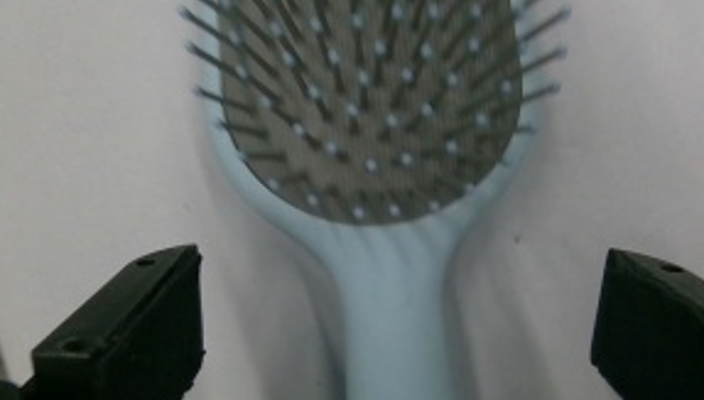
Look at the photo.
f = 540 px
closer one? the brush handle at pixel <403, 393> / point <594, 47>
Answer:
The brush handle at pixel <403, 393>.
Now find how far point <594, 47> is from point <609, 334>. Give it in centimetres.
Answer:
Best guess: 7 cm.
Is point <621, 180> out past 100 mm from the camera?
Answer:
Yes.
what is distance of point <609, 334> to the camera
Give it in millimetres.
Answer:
87 mm, roughly.
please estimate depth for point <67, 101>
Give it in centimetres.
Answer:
13 cm or so.
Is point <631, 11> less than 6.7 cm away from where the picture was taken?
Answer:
No.
